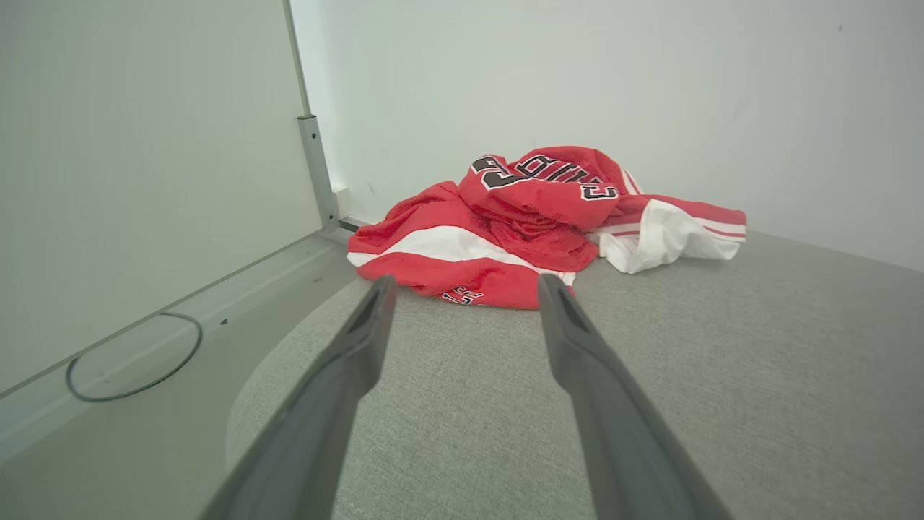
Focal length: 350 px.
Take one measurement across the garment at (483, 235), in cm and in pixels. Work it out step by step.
Actual size ≈ 40.1 cm
Endpoints: (349, 252), (715, 206)
Apparent size = √((715 − 349)² + (252 − 206)²) = 369 px
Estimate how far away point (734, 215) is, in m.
0.334
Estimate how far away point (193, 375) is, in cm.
68.6
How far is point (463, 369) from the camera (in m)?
0.265
